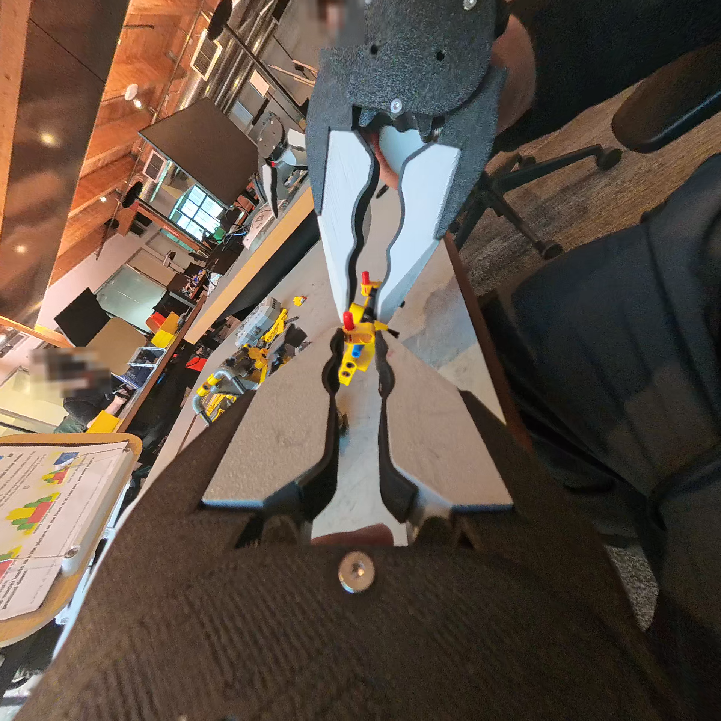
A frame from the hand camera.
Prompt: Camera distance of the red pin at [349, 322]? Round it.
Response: ~14 centimetres

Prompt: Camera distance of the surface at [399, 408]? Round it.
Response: ~9 centimetres

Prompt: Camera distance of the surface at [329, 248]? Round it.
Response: ~18 centimetres

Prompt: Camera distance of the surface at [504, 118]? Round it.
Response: ~19 centimetres

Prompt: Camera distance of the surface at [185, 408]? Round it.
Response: ~74 centimetres

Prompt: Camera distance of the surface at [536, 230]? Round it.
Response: ~116 centimetres

